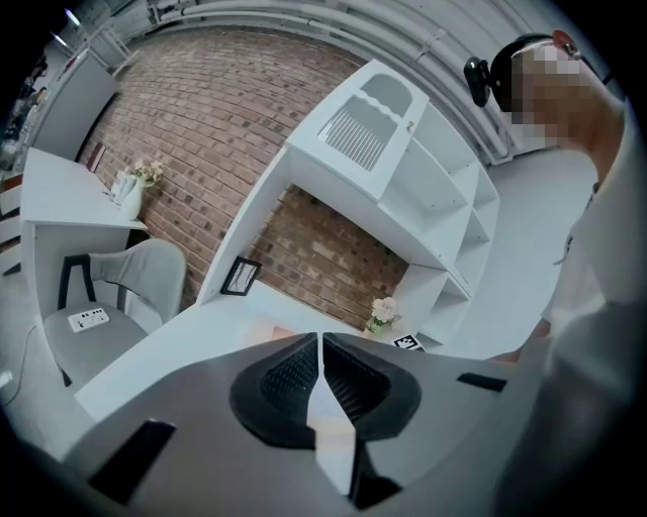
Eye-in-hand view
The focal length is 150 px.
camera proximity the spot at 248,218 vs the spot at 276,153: The spot at 248,218.
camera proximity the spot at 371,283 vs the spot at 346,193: The spot at 346,193.
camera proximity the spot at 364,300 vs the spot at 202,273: The spot at 202,273.
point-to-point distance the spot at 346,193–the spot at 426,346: 838 mm.
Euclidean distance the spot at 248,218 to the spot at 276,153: 454 mm.
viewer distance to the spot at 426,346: 637 mm.
